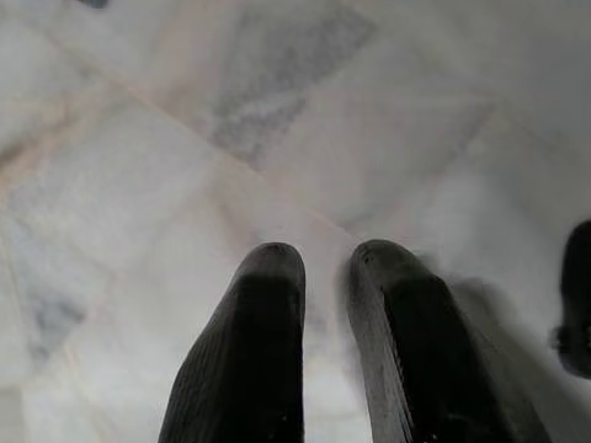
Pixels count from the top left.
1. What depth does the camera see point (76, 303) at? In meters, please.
Estimated at 0.713 m.
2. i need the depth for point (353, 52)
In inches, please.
Somewhere near 26.4 in.
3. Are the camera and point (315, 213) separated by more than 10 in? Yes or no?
yes
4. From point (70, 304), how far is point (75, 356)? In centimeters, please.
I'd say 7.5 cm.
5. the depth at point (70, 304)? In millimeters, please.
Point (70, 304) sits about 714 mm away.
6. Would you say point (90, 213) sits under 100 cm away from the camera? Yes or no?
yes
